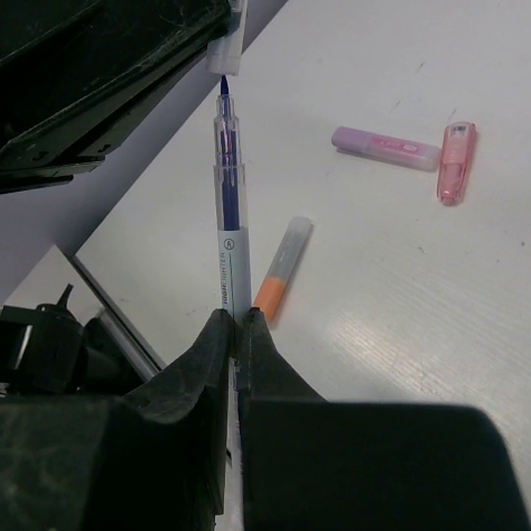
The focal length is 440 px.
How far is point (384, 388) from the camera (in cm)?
34.7
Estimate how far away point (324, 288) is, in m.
0.41
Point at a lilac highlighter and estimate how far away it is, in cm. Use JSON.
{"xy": [409, 154], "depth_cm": 42.1}
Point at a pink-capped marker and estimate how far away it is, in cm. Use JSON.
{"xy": [459, 137], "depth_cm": 40.1}
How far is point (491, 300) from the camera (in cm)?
33.7
